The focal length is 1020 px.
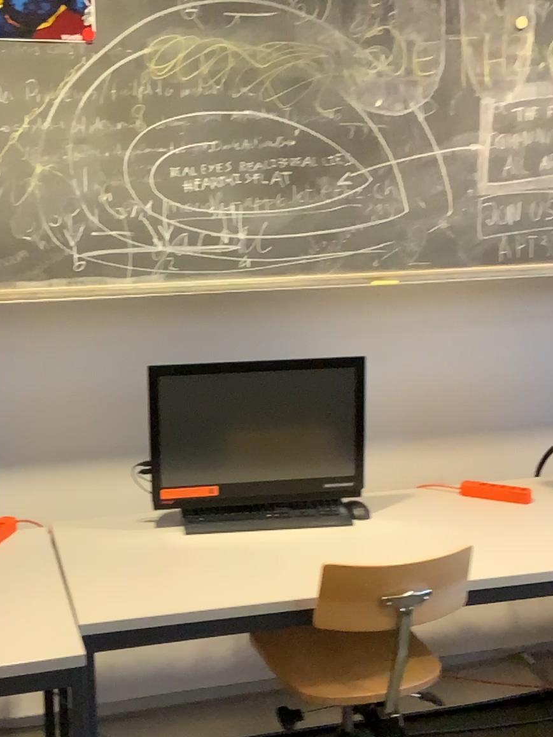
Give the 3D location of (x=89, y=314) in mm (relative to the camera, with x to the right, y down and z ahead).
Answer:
(-535, -154, 2881)

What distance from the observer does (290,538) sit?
2494 millimetres

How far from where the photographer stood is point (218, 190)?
8.85 feet

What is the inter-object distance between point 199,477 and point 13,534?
502 mm

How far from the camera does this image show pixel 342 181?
280cm

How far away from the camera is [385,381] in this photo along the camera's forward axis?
3215mm

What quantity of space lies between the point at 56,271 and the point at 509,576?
4.40 feet

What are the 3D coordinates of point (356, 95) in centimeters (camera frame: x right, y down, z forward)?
(22, -74, 277)

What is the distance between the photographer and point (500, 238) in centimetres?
296

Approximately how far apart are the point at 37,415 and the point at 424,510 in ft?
3.68

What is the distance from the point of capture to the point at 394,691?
95.2 inches

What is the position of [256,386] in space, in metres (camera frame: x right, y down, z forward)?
(-0.05, 0.05, 2.65)

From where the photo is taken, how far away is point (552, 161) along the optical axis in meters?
2.98

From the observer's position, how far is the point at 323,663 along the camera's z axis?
242cm

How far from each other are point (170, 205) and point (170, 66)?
35cm

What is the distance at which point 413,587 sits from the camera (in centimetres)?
223

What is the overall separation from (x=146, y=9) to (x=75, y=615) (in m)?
1.51

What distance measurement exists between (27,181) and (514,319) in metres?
1.61
